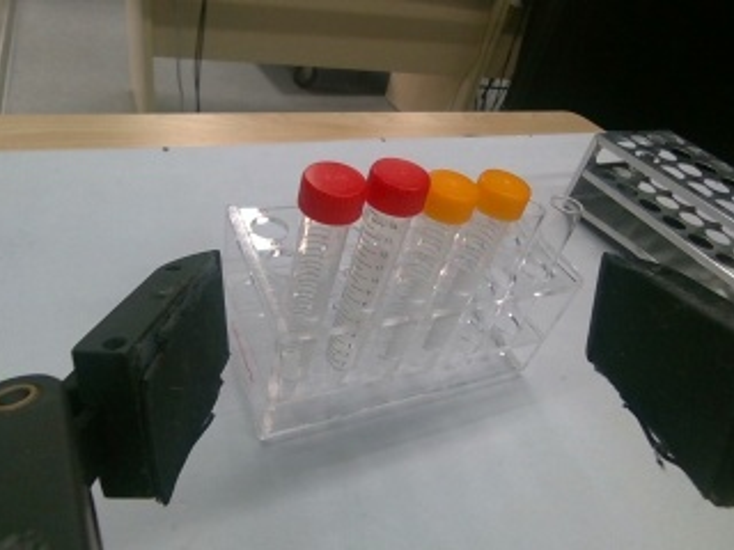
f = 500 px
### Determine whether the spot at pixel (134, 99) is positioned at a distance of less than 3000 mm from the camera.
Yes

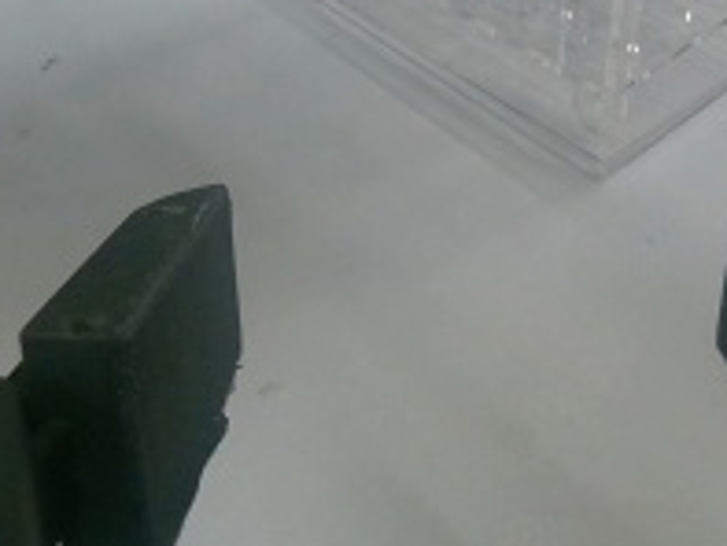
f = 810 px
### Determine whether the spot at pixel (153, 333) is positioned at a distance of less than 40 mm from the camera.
No

